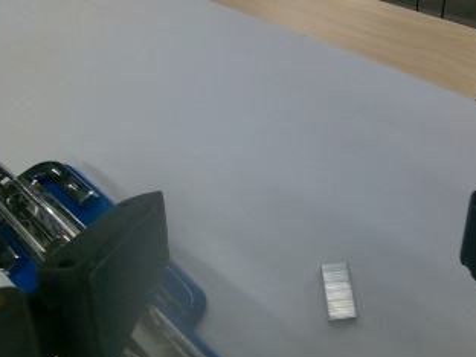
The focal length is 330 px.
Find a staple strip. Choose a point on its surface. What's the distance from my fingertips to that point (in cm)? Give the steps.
Where the fingertips would meet: at (311, 201), depth ≈ 11.2 cm
Staple strip: at (339, 290), depth ≈ 14.5 cm
Forward = object depth - fingertip depth = 14.5 - 11.2 = 3.3 cm
Right of the fingertips ≈ 1.5 cm
Down from the fingertips ≈ 4.1 cm
Total distance = √(forward² + right² + down²) = √(3.3² + 1.5² + 4.1²) = 5.5 cm
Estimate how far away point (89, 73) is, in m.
0.251
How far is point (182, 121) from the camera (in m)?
0.216
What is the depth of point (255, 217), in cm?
17.5
